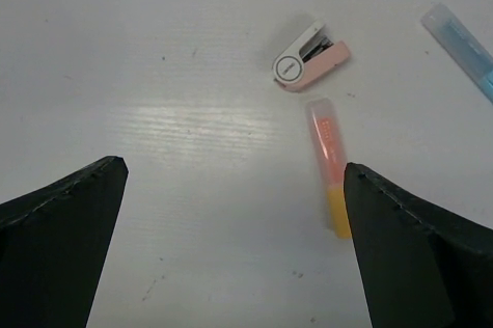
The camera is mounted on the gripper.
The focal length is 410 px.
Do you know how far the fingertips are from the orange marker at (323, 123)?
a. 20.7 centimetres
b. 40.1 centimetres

a

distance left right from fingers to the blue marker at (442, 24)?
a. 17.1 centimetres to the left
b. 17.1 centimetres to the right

b

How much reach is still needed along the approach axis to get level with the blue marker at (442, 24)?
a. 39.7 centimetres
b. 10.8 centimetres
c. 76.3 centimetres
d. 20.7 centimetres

d

